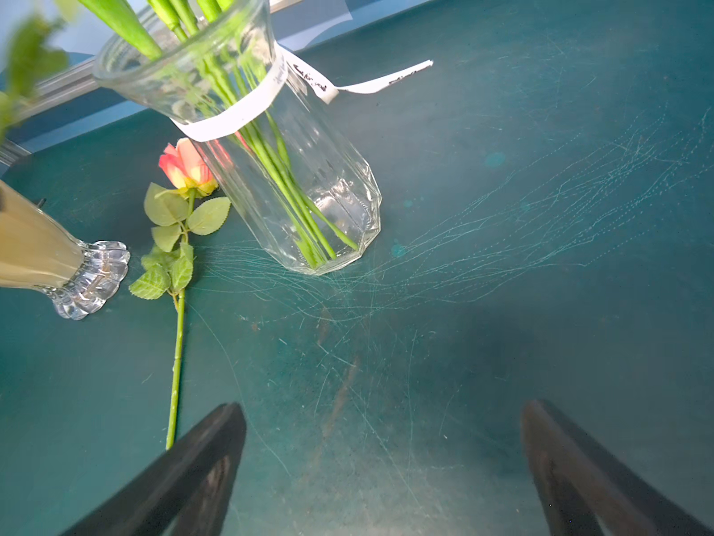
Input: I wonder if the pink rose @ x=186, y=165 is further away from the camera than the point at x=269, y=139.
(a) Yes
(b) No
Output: (a) Yes
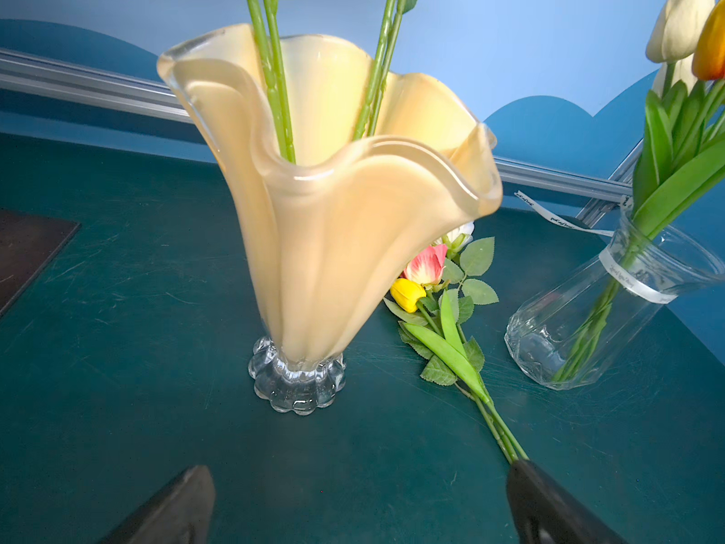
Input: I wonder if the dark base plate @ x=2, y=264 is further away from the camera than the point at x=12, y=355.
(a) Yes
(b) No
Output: (a) Yes
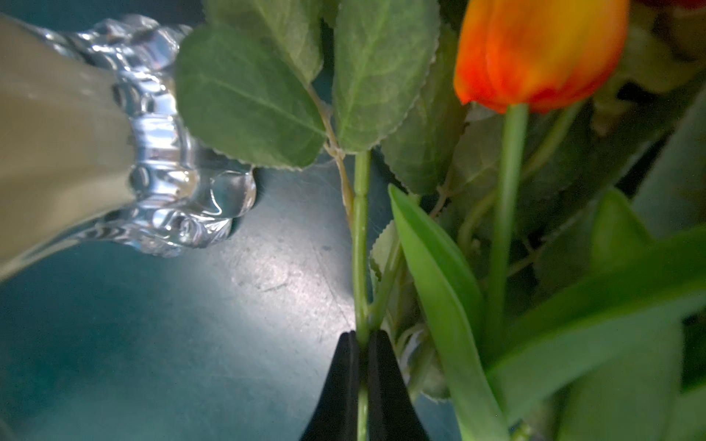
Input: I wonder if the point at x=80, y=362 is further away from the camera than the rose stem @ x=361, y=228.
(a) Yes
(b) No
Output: (a) Yes
